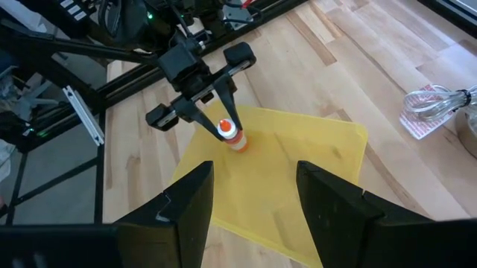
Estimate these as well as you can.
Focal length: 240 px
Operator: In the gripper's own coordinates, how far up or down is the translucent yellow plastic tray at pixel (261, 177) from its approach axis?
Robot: Down: 15.3 centimetres.
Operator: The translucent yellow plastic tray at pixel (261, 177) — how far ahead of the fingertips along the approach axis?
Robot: Approx. 25.1 centimetres.
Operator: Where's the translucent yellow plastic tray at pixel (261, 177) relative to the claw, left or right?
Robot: Right!
